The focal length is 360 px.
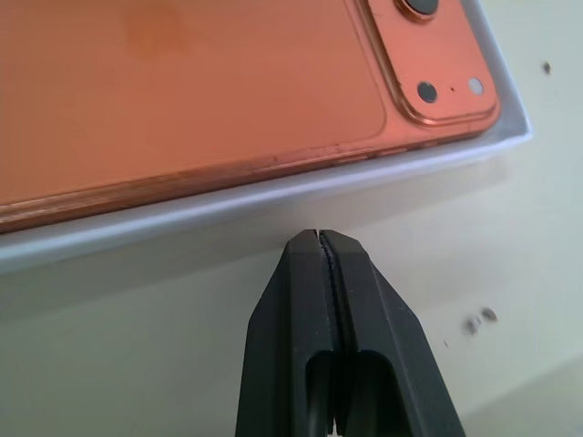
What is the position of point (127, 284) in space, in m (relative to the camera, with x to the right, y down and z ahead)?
(-0.038, 0.016, 0.085)

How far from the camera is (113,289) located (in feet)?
0.276

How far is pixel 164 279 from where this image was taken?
0.284ft

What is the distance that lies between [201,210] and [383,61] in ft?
0.231

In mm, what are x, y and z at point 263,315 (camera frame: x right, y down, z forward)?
(-4, 18, 66)

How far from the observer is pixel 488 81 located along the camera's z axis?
0.393 feet

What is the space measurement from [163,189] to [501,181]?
123 millimetres

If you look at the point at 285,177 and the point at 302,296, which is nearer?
the point at 302,296

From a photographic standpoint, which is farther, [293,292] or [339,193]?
[339,193]

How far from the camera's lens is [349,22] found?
10.6 cm

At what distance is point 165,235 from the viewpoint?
0.087 metres

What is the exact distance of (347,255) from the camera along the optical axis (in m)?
0.077

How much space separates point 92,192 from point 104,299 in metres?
0.027

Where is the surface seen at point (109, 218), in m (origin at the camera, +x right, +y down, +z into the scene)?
(-0.039, 0.000, 0.078)

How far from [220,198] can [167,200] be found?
12mm

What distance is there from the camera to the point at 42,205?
7.0cm

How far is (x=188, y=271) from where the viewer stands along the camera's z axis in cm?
8.8

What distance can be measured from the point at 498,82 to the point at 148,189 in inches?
5.07

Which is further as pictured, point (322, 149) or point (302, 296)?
point (322, 149)

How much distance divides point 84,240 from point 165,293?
0.022 metres

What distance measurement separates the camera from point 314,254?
0.254ft
